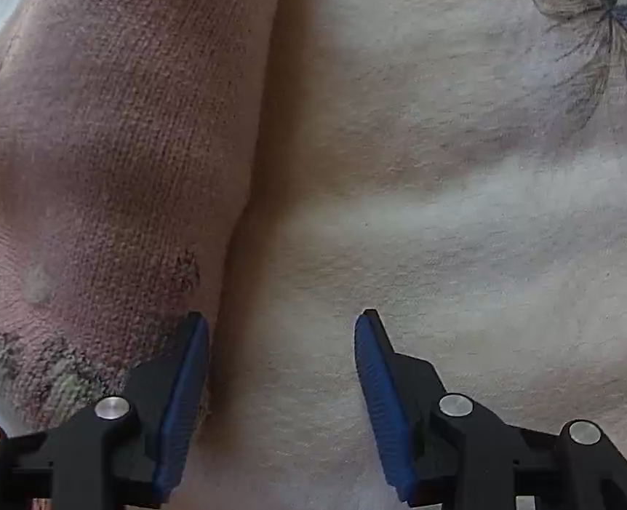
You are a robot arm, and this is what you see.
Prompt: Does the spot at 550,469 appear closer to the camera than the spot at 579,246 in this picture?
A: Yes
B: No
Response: A

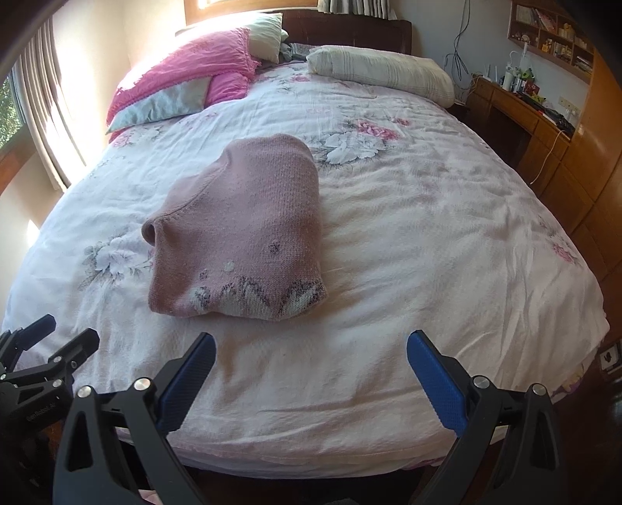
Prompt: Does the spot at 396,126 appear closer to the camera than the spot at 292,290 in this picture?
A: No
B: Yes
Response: A

